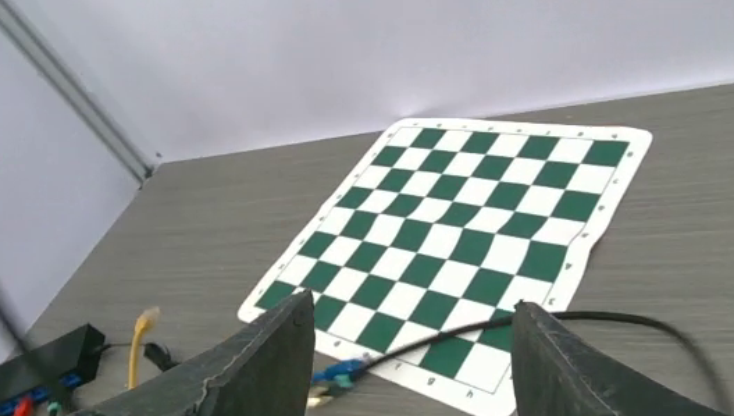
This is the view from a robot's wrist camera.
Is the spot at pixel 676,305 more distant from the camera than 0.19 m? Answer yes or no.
yes
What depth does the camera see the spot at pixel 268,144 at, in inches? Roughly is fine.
36 in
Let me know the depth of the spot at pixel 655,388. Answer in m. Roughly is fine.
0.08 m
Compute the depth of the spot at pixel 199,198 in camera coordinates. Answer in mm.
867 mm
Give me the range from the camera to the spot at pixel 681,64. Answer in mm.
606 mm
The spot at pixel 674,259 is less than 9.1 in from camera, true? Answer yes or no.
no
